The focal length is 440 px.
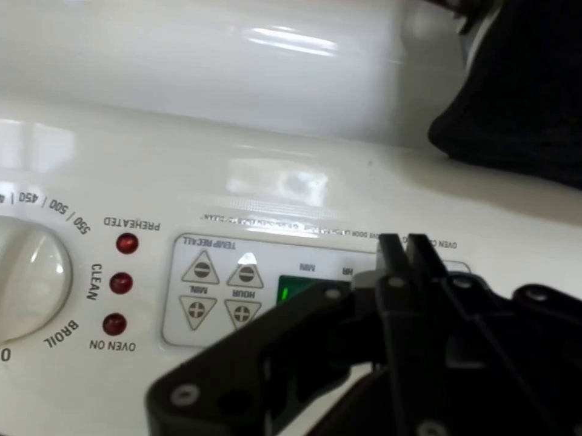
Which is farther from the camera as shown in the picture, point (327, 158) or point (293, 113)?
point (293, 113)

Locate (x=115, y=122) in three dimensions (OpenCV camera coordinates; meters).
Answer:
(-0.081, -0.045, 0.213)

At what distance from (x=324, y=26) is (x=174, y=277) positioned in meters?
0.20

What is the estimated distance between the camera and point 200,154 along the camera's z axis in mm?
214

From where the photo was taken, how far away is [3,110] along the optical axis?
20.8 centimetres

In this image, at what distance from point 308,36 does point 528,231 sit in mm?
192

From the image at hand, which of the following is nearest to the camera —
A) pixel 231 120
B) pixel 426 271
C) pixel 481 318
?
pixel 481 318

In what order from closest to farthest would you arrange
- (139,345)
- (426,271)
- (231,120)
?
(426,271), (139,345), (231,120)

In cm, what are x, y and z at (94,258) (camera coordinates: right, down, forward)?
(-8.6, 1.8, 20.2)

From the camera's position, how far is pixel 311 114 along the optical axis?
0.984 feet

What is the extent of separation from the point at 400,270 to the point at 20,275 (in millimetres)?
151

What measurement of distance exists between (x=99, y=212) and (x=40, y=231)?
0.078 feet

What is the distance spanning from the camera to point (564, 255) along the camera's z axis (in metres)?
0.22

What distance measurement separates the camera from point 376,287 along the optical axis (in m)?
0.12

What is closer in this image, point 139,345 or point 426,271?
point 426,271

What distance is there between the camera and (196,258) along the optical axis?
0.681 feet

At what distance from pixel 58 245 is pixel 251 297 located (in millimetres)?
84

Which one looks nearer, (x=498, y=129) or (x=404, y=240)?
(x=498, y=129)

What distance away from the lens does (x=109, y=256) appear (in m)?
0.20

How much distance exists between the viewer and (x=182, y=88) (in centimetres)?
29.6

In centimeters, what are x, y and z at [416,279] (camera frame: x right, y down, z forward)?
(3.9, 1.9, 13.5)

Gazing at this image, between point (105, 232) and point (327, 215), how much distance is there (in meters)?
0.10

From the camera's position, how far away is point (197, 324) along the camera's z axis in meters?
0.20
